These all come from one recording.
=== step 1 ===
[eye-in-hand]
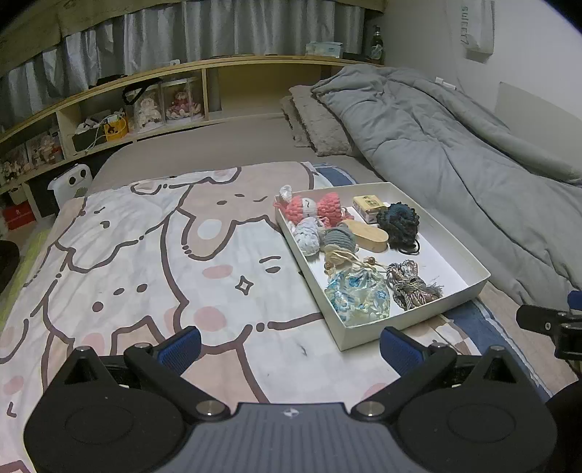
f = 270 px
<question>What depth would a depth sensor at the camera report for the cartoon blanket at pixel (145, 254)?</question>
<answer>Around 424 mm.</answer>
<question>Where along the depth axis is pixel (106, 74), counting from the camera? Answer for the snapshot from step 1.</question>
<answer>Around 891 mm.</answer>
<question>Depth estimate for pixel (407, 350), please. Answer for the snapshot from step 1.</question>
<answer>Around 108 mm.</answer>
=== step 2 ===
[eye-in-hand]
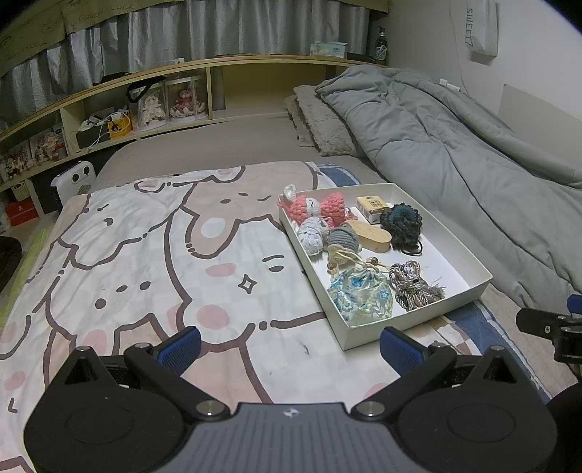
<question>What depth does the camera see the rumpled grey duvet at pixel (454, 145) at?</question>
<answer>Around 570 mm.</answer>
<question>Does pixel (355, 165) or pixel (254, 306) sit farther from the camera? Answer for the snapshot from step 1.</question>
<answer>Pixel (355, 165).</answer>
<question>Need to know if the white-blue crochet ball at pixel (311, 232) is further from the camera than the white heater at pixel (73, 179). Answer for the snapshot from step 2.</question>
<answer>No.</answer>
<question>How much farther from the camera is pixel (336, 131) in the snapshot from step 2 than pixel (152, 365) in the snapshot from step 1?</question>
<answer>733 mm.</answer>
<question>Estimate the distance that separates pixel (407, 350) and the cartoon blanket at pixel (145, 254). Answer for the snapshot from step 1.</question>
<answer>Around 440 mm.</answer>
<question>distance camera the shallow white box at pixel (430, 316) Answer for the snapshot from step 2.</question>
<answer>Around 323 mm.</answer>
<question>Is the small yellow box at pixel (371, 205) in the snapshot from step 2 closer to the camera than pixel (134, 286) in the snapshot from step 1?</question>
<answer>No.</answer>
